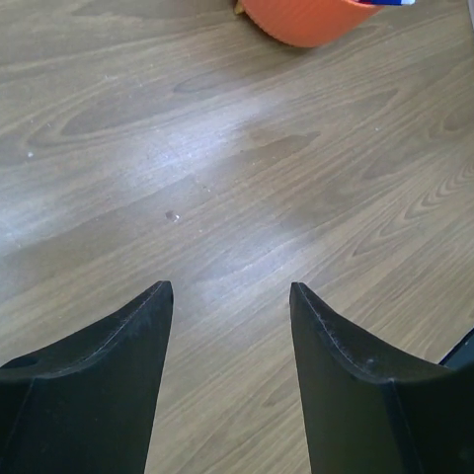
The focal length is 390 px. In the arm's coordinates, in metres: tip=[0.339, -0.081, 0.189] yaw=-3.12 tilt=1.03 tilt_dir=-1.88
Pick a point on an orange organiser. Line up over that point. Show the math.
Orange organiser: pixel (306, 24)
Going straight down, the gripper lands at: (135, 279)
Error right in the picture: about 0.122 m
Error up in the picture: about 0.208 m
Picture right, in the arm's axes = (cos(yaw), sin(yaw)) = (cos(-3.12), sin(-3.12)) = (-1.000, -0.022)
Picture up, in the arm's axes = (-sin(yaw), cos(yaw)) = (0.022, -1.000)
Move = error right * picture right + error up * picture up = 0.122 * (-1.000, -0.022) + 0.208 * (0.022, -1.000) = (-0.117, -0.211) m
Target = tip + move = (0.339, -0.081) + (-0.117, -0.211) = (0.222, -0.292) m
Length of the move = sqrt((-0.117)^2 + (-0.211)^2) = 0.241 m
Lined up to begin with (within 0.02 m)? 0.241 >= 0.02, so no
